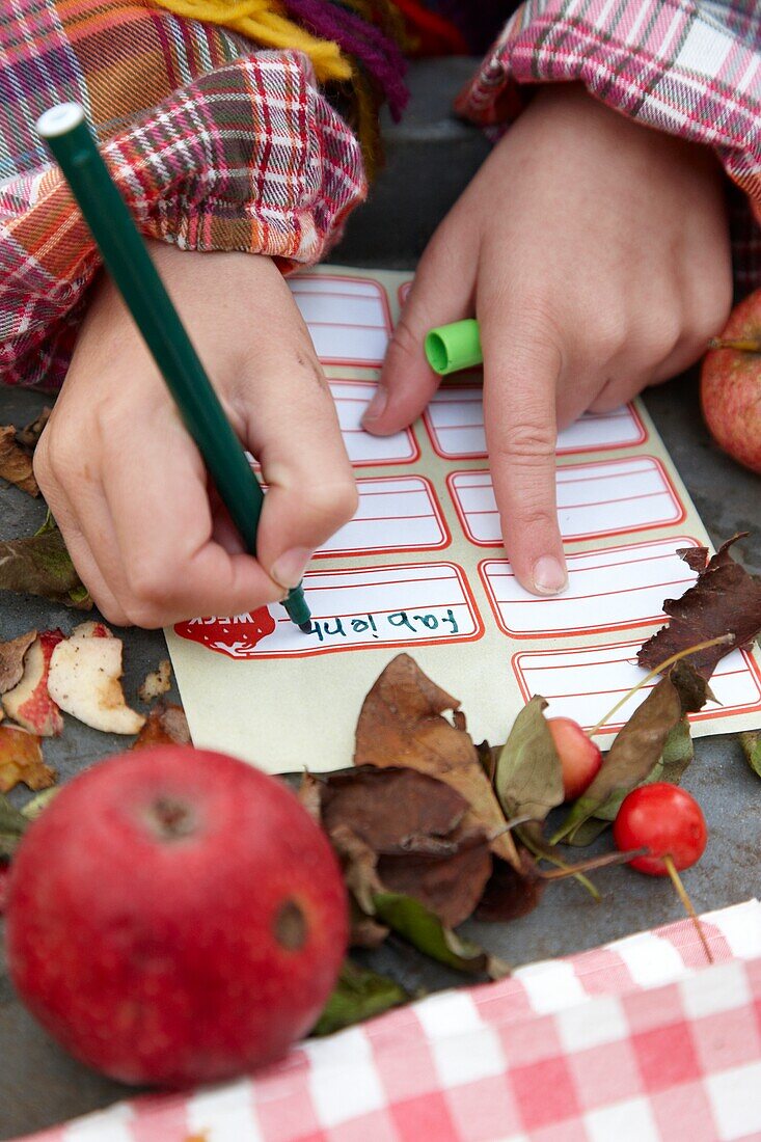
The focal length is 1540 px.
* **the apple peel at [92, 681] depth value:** 32.3 centimetres.
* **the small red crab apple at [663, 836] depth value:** 30.7 centimetres.
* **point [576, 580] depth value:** 36.8 centimetres.
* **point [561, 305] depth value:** 37.8 centimetres.
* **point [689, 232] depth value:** 41.0 centimetres.
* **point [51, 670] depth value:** 32.3 centimetres.
